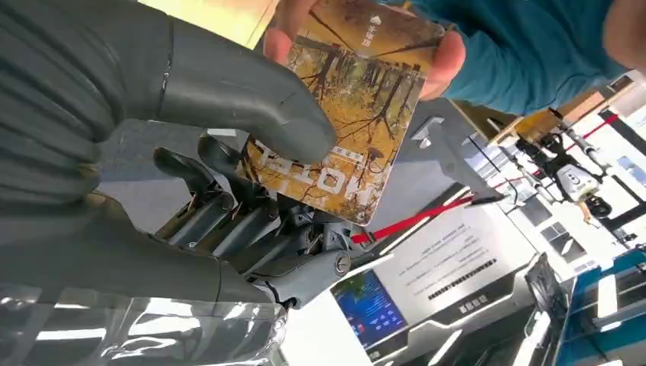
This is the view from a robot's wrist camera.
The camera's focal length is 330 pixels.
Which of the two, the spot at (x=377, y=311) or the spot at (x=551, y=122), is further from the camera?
spot at (x=377, y=311)
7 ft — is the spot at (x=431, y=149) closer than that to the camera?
no
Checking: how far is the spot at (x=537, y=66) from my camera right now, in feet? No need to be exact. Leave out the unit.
2
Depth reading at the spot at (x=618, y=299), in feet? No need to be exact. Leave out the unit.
11
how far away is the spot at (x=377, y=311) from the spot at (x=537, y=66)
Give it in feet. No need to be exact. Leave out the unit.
18
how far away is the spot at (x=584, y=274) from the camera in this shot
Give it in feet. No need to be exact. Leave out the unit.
14
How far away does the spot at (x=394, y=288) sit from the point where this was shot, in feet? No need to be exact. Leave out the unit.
20
